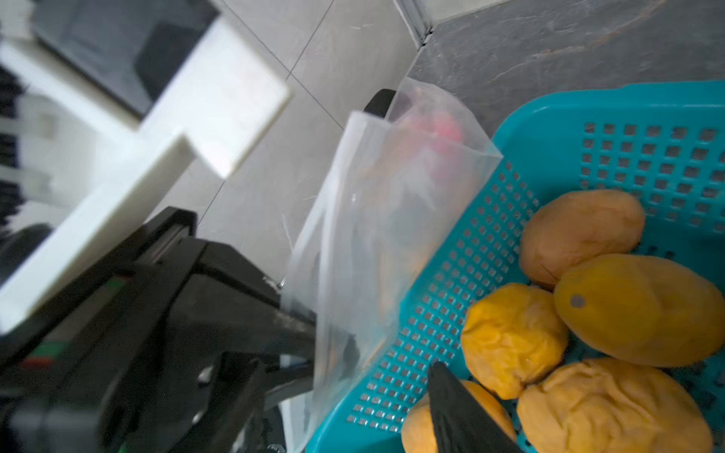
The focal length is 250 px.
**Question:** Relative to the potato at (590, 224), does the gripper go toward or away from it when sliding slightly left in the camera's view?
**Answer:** away from

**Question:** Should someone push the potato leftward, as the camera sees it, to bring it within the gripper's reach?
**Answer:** yes

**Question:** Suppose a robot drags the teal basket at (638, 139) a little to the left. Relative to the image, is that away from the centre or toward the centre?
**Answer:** toward the centre

